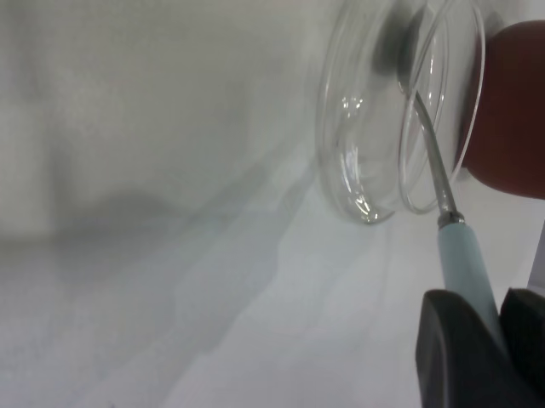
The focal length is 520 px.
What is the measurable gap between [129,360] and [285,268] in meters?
0.063

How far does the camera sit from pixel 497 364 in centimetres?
9.1

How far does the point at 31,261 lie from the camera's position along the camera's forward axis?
94 millimetres

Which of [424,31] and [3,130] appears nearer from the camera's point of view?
[3,130]

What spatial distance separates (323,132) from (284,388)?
0.315 feet

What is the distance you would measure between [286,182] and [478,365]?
81mm

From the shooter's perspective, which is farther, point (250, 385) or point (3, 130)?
point (250, 385)

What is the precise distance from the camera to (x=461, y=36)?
24.1 centimetres

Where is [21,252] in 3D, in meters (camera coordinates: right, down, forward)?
(-0.045, 0.008, 0.092)

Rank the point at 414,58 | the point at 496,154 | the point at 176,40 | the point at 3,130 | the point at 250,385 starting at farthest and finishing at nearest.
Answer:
the point at 496,154, the point at 414,58, the point at 250,385, the point at 176,40, the point at 3,130

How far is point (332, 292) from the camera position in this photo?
206 millimetres

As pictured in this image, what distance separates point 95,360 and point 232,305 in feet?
0.150

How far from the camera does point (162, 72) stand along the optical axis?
0.352ft

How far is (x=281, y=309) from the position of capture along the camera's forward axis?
0.175 metres

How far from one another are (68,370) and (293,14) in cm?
10.1

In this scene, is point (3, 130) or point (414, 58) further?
point (414, 58)

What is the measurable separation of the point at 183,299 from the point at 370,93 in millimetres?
96

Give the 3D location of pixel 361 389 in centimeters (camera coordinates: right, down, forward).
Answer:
(4.2, 9.2, 26.8)

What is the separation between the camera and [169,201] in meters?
0.118

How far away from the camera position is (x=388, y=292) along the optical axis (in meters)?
0.262

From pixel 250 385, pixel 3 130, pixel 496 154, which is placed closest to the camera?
pixel 3 130

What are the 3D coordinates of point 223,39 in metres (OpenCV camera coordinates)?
(-0.012, -0.039, 0.119)

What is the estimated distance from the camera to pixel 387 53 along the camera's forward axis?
18.1 centimetres
